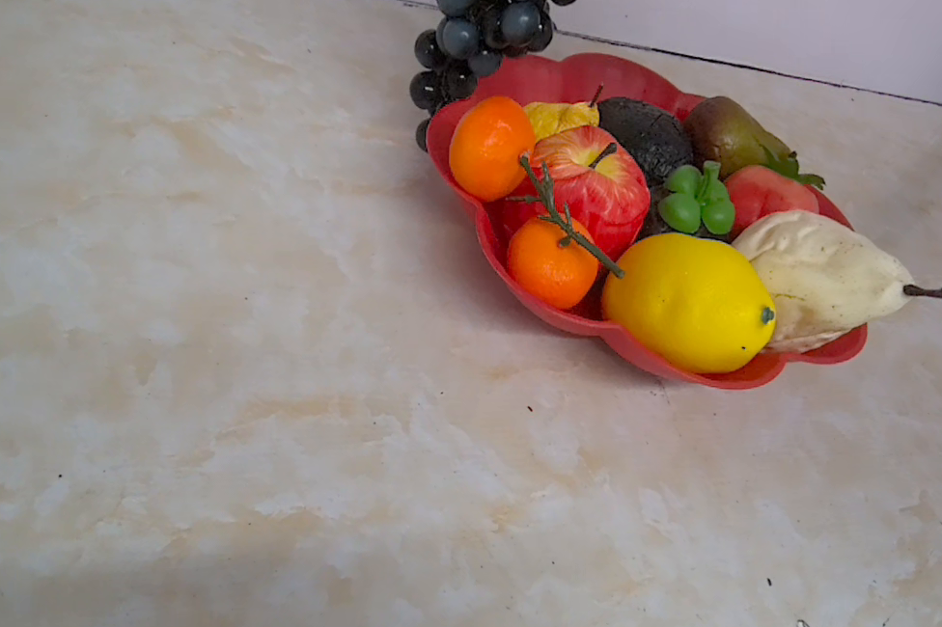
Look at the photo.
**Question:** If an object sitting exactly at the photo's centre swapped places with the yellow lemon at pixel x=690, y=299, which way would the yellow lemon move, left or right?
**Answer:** left

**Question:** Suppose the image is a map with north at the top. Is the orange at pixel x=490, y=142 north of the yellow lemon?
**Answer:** yes

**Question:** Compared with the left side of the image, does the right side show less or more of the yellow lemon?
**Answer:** more

